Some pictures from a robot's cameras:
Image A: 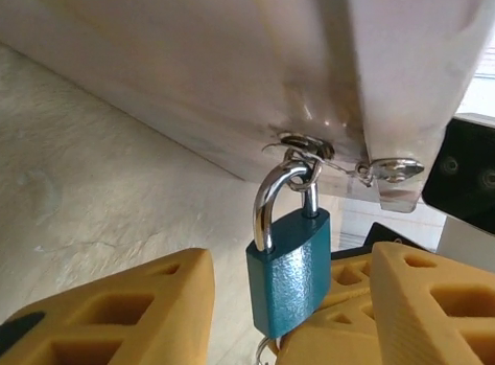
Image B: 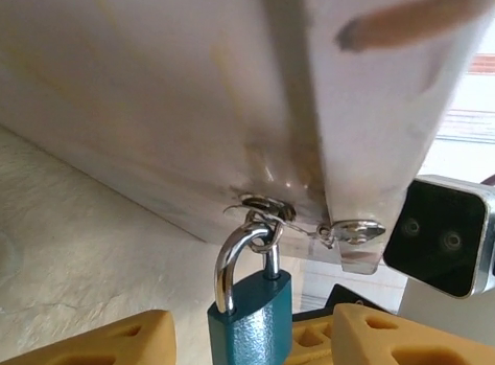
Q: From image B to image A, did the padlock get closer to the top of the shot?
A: Yes.
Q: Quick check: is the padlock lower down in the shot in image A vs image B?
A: No.
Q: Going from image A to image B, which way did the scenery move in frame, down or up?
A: Down.
